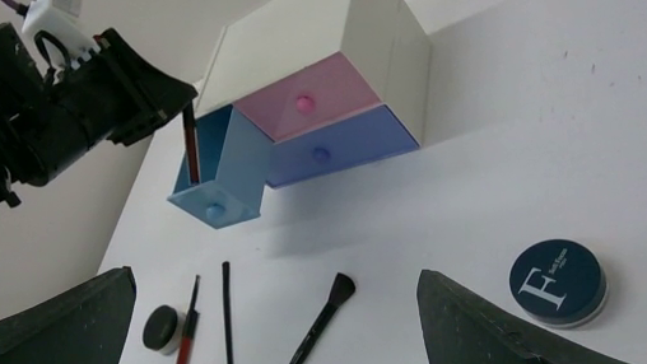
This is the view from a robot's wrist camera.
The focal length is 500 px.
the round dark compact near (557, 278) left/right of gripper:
right
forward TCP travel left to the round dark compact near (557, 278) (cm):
12.2
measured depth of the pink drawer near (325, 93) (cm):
50.9
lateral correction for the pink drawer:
right
